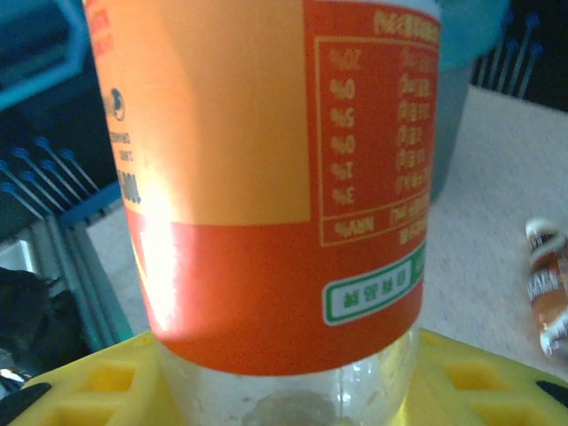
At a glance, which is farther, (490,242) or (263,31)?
(490,242)

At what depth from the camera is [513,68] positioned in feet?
1.860

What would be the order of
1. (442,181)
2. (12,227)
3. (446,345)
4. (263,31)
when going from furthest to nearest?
(12,227) > (442,181) > (446,345) > (263,31)

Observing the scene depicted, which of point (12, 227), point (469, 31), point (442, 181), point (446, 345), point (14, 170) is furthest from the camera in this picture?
point (12, 227)

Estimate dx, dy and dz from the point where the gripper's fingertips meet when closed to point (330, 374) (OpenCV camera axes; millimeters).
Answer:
(6, -8, -35)

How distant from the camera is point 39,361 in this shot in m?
0.392

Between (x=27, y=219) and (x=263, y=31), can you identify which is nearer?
(x=263, y=31)

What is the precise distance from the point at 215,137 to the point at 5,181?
0.715 metres

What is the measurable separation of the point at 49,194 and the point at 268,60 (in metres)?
0.738

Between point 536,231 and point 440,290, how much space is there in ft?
0.417

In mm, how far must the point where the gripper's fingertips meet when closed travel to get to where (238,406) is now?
34

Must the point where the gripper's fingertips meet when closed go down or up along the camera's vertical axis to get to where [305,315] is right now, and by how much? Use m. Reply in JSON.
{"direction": "up", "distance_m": 0.019}

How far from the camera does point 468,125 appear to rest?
0.572 metres

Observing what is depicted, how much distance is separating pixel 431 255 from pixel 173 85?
1.431 feet

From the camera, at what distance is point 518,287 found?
1.256ft

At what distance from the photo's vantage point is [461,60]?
0.301 meters

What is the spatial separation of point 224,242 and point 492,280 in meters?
0.427

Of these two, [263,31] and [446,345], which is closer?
[263,31]

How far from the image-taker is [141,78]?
2.04 inches

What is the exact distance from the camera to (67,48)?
1.789 ft

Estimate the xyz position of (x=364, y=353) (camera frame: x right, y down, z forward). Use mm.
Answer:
(14, 24, 60)

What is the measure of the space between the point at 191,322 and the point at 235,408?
1.7 centimetres

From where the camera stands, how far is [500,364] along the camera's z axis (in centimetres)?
6.8

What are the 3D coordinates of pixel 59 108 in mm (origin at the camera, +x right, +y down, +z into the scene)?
(-381, -182, 581)

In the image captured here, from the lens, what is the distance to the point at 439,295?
0.397m

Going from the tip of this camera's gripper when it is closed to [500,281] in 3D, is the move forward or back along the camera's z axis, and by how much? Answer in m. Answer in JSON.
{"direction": "forward", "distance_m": 0.299}

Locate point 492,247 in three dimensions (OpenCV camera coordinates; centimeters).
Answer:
(25.3, 3.7, 42.2)
